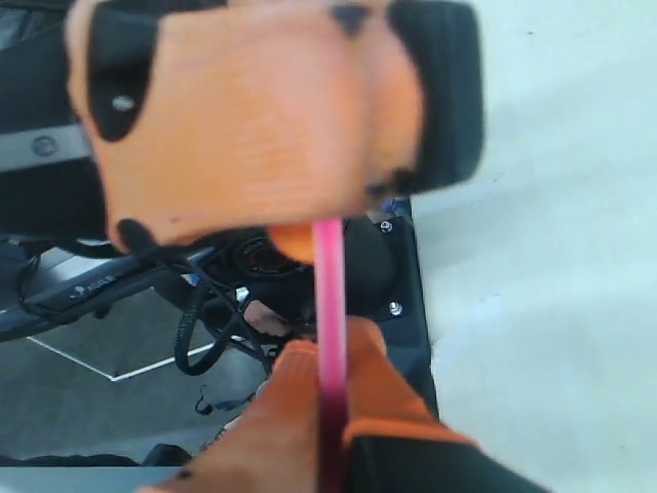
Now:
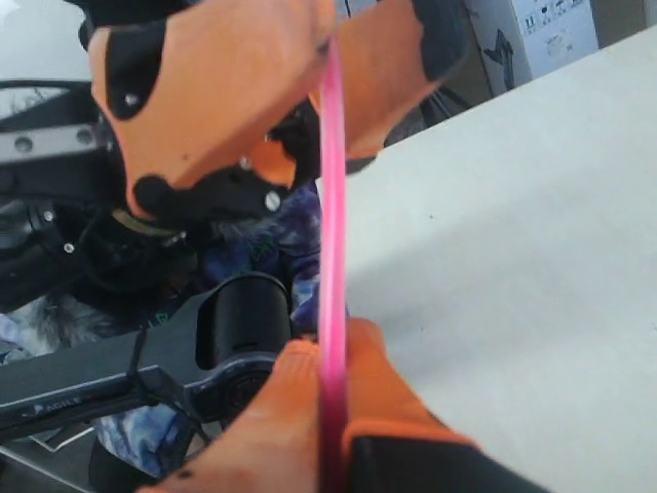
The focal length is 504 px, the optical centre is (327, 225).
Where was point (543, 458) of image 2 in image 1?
[626, 358]
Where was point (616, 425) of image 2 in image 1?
out of view
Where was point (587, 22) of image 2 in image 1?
out of view
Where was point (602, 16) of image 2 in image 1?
out of view
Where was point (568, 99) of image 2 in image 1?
out of view
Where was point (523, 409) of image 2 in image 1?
[610, 294]
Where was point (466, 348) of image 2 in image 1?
[548, 211]
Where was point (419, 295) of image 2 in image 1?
[496, 137]
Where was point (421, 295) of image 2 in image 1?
[499, 138]
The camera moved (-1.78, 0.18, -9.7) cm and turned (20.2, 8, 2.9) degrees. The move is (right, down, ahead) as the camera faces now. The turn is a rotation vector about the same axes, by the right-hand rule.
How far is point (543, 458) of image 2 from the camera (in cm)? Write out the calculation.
In image 1: (626, 358)
Lens distortion: small
Without the rotation = (626, 358) rotated by (-20.2, -8, -2.9) degrees = (588, 541)
Disparity in y = 541 - 458 = 83 px
Pixels from centre = 541 - 225 = 316 px
Depth = (focal length · move down - pixels from centre · move ahead) / disparity = (504 · 0.18 - 316 · (-9.7)) / 83 = (90.72 - (-3065.2)) / 83 = 3155.92 / 83 = 38.0 cm
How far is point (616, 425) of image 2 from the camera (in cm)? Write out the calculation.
In image 1: out of view, so can't triangulate
Estimated depth ≈ 36.9 cm
